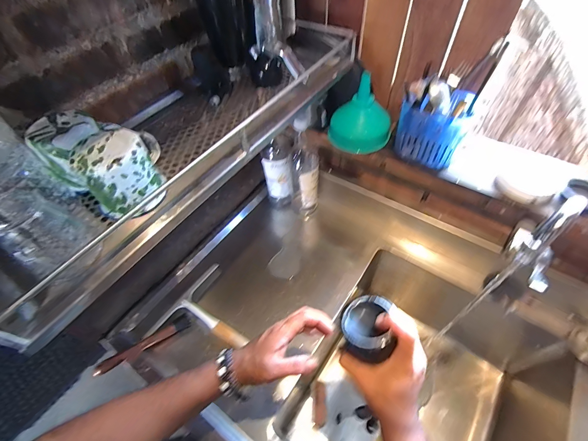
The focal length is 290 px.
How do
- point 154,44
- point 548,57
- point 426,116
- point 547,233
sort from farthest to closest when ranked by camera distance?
point 548,57, point 426,116, point 154,44, point 547,233

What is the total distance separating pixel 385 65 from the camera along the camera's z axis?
2.120 feet

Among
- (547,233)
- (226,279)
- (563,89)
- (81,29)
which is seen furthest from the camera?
(563,89)

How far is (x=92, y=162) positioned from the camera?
322 mm

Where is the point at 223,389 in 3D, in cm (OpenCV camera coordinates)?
(-9.4, 22.3, 38.9)

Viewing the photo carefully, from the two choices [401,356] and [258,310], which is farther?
[258,310]

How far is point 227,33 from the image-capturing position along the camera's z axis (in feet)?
1.698

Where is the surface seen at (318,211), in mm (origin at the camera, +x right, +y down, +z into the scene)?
(72, -27, 882)

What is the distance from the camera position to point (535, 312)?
2.130 ft

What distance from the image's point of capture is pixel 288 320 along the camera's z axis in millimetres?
427

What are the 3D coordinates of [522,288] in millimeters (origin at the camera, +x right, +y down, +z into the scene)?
(524, 157, 676)

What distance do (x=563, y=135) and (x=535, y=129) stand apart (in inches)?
14.77

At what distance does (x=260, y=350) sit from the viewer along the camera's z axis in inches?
15.74

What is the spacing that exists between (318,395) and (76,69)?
878 mm

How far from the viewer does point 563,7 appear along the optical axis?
1.664m

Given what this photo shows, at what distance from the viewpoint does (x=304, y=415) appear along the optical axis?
788 mm

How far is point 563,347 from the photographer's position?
623mm

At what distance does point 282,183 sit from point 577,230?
625 mm

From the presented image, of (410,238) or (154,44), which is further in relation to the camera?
(410,238)

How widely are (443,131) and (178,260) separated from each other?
66.1 cm

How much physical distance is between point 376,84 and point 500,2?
0.262 m

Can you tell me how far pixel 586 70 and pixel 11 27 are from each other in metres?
2.030

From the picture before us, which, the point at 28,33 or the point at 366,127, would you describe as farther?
the point at 366,127
